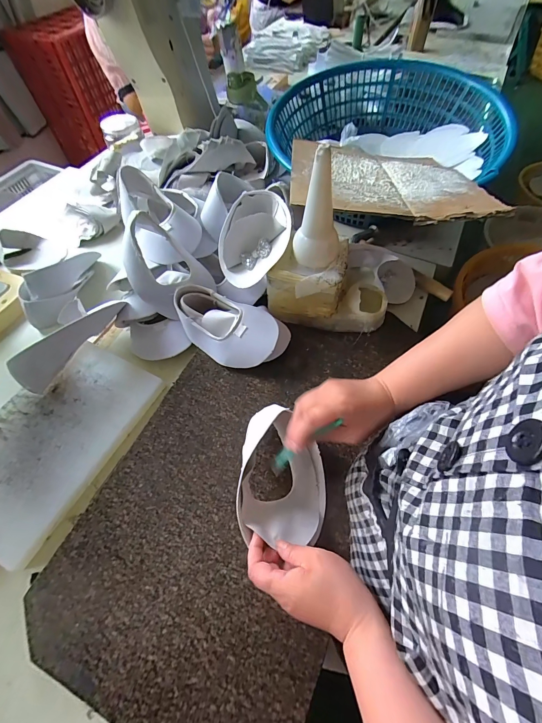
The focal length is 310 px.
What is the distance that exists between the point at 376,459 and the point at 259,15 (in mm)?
2270

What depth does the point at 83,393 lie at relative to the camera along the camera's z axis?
49.8 centimetres

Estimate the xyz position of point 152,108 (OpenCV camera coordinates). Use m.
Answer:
(-0.322, -0.687, 0.854)

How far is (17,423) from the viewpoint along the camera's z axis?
1.545 ft

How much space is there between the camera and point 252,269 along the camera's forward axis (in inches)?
20.18

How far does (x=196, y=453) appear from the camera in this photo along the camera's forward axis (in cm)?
46.0

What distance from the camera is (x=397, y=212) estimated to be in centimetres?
49.8

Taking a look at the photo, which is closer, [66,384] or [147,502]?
[147,502]

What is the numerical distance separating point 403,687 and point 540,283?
1.156 feet

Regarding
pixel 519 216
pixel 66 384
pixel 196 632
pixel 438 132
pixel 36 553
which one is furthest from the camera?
pixel 519 216

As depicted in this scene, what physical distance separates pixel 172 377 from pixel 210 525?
0.791ft

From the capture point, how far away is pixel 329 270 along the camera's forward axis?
47.4cm

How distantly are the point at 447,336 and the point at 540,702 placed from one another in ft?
0.973

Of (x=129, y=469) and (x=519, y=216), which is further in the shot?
(x=519, y=216)

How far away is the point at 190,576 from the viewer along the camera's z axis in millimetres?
385

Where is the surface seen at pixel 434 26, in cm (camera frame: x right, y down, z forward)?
(64.6, -132.5, 124.8)

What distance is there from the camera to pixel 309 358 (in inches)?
21.22

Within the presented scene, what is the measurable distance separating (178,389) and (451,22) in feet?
6.096

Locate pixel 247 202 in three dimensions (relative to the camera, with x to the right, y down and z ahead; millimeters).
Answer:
(-40, -272, 541)

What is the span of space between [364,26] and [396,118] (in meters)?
0.714

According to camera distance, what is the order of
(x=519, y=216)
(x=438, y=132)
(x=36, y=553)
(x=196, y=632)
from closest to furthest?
(x=196, y=632)
(x=36, y=553)
(x=438, y=132)
(x=519, y=216)

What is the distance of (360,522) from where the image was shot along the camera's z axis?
345 mm

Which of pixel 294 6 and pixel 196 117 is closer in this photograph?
pixel 196 117
